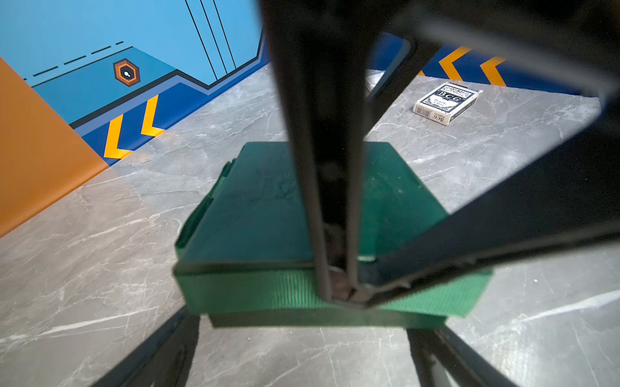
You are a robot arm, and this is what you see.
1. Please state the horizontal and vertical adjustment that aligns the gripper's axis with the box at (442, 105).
24.2 centimetres to the right; 4.0 centimetres up
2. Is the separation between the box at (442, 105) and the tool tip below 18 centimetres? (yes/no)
no
